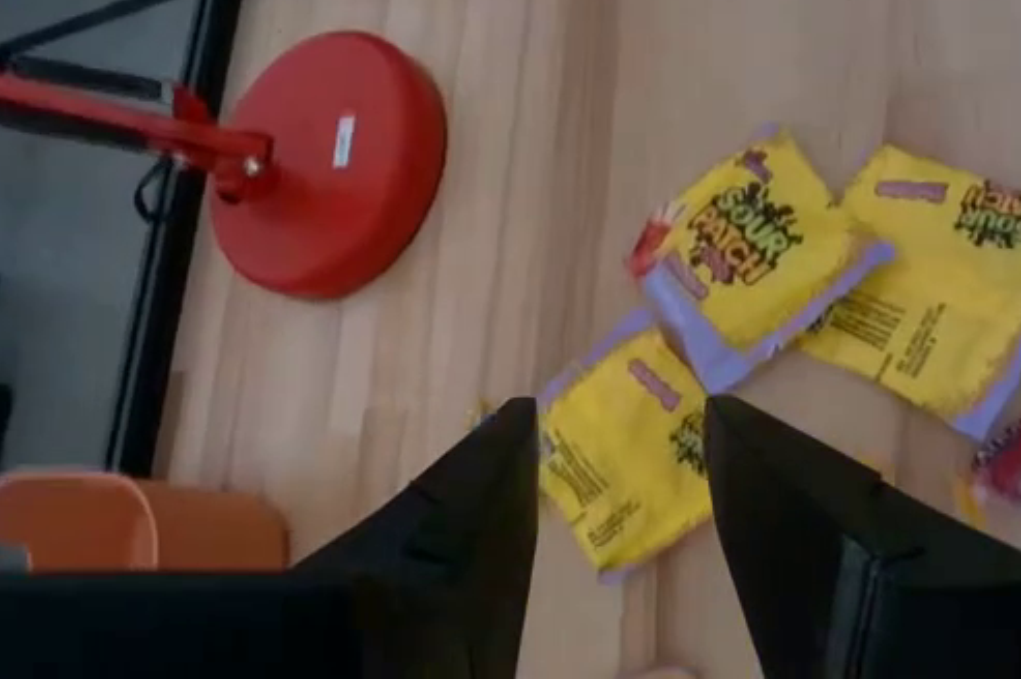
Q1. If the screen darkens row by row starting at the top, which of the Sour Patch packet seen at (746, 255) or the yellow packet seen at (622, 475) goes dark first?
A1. the Sour Patch packet

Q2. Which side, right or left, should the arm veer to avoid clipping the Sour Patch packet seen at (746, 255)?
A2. left

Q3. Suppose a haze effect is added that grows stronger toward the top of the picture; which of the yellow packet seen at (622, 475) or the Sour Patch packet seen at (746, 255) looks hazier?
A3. the Sour Patch packet

